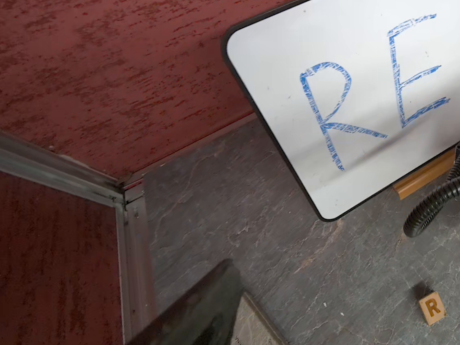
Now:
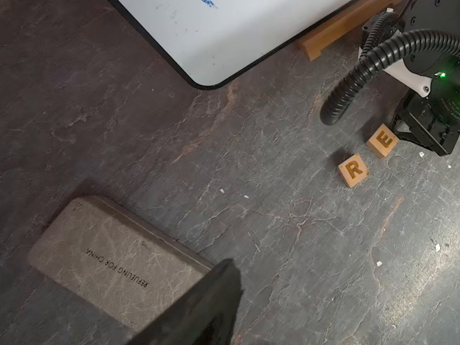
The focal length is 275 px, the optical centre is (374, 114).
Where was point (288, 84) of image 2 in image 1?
[381, 216]
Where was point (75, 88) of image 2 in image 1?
[245, 206]
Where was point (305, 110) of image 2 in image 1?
[394, 241]
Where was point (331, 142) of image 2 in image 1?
[413, 274]
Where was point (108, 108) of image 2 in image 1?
[261, 223]
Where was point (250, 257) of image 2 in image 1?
out of view
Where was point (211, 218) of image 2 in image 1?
[314, 329]
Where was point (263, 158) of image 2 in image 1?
[357, 280]
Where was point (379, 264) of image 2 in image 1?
out of view
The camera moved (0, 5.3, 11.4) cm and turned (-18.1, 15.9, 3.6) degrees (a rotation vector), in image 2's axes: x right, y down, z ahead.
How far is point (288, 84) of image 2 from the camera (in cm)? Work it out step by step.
Same point in image 1: (381, 216)
Lens distortion: small, but non-square pixels can throw off triangulation
Estimated depth ≈ 37.6 cm
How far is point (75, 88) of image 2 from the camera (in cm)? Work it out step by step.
Same point in image 1: (245, 206)
Lens distortion: small, but non-square pixels can throw off triangulation
Estimated depth ≈ 33.0 cm
